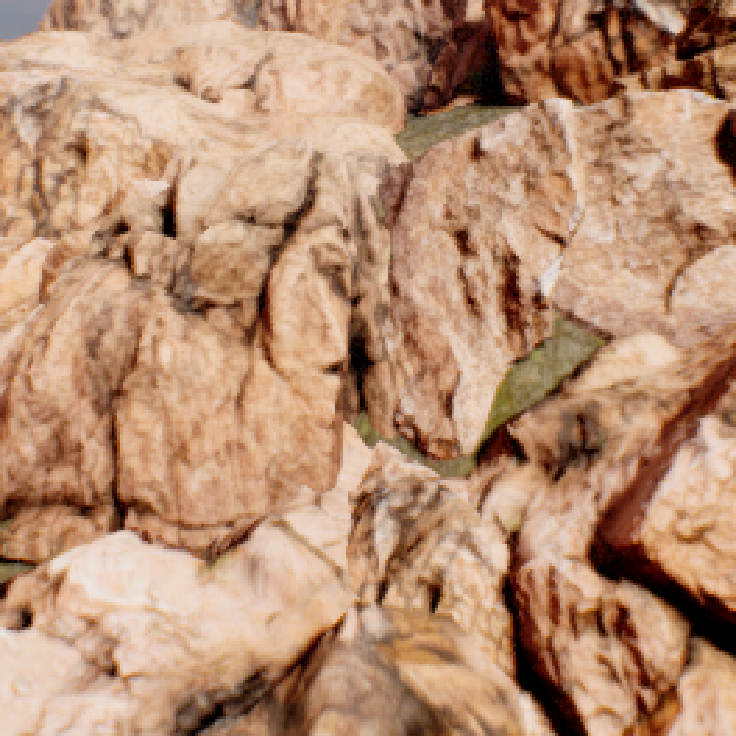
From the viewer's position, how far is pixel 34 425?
73.7 feet

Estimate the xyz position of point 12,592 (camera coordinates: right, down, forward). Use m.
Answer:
(-7.44, 4.48, 19.65)

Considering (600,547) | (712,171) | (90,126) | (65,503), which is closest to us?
(600,547)

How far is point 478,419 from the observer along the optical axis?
69.0 ft

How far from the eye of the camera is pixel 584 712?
15646 mm

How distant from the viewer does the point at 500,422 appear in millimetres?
21038

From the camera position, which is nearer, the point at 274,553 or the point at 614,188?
the point at 274,553

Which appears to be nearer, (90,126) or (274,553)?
(274,553)

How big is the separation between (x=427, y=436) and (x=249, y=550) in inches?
191

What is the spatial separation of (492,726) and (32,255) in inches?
1852

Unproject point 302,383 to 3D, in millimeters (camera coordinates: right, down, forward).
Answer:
(-1518, 198, 20769)

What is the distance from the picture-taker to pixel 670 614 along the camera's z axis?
1547cm

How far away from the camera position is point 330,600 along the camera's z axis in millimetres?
18266

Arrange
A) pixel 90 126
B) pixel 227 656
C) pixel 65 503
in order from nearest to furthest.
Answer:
pixel 227 656 → pixel 65 503 → pixel 90 126

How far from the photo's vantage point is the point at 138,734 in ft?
53.1

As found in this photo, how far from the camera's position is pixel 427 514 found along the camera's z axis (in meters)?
18.9

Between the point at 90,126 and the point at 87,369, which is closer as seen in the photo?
the point at 87,369

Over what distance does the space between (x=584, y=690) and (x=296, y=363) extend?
903 cm

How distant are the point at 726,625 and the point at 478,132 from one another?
41.0 ft

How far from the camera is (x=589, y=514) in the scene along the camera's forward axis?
56.0 ft

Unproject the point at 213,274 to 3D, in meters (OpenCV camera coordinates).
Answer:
(-3.98, -2.51, 22.70)

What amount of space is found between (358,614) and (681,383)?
776 centimetres

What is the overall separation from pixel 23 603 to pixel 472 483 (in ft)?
31.4
